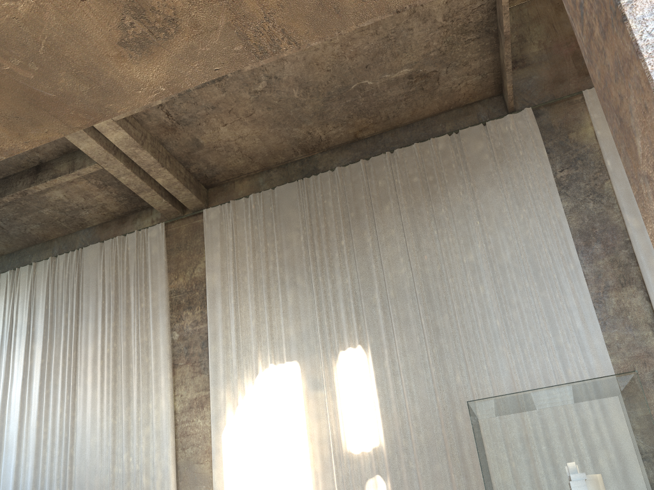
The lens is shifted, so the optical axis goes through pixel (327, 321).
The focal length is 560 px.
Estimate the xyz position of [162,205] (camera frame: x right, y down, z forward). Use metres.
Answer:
(-3.94, -2.76, 13.44)

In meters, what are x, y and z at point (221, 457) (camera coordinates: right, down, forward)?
(-2.15, 2.79, 11.44)

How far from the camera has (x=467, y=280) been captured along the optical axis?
428 inches

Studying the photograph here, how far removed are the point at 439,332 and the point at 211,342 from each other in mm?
4986

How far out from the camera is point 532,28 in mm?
12255

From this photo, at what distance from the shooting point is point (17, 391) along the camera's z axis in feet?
45.2

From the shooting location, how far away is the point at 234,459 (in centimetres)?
1139

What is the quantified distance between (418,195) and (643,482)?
1940 inches

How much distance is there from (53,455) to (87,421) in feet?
3.69

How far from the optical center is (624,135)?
246 cm

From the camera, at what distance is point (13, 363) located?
14.1m

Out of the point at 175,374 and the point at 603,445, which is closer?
the point at 175,374

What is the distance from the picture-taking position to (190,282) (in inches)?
522

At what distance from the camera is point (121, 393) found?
41.9 ft

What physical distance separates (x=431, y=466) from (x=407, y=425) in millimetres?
870

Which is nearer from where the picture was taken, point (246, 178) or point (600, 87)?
point (600, 87)

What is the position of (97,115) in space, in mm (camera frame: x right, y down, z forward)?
(-1554, -1389, 3798)

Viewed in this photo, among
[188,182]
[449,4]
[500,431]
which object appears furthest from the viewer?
[500,431]

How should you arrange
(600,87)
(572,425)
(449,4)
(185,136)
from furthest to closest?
(572,425) > (185,136) > (449,4) > (600,87)

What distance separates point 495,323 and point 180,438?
6958 millimetres

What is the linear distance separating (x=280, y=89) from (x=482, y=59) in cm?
403

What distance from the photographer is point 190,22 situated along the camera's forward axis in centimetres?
321

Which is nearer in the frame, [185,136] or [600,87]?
[600,87]
